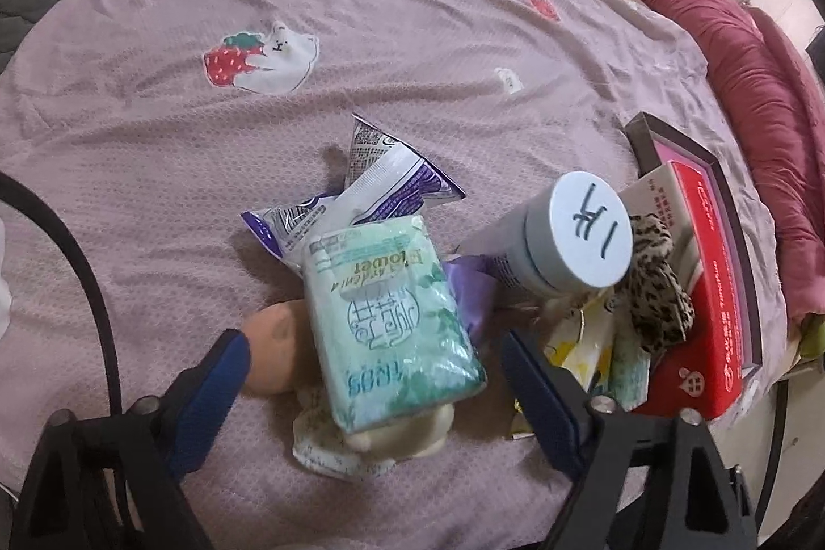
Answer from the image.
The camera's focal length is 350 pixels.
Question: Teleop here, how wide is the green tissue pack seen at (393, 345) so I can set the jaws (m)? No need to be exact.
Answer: Roughly 0.05 m

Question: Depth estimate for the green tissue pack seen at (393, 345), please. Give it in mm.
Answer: Roughly 108 mm

